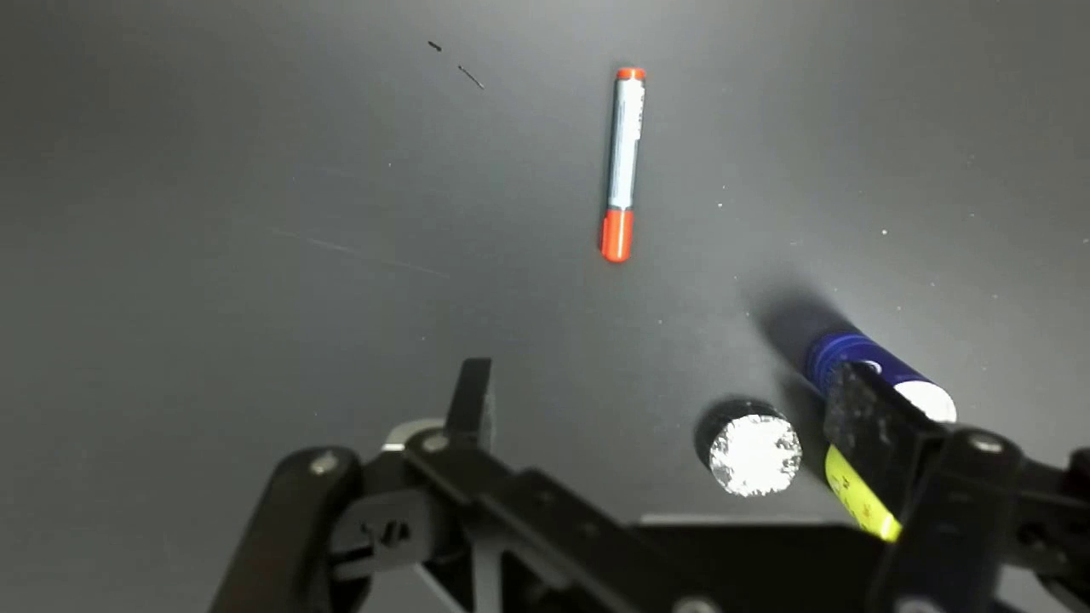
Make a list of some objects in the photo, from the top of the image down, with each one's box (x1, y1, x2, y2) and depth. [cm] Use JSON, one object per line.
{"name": "red and white marker", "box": [601, 67, 645, 262], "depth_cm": 42.3}
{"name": "white round cap", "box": [708, 415, 801, 497], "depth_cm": 48.8}

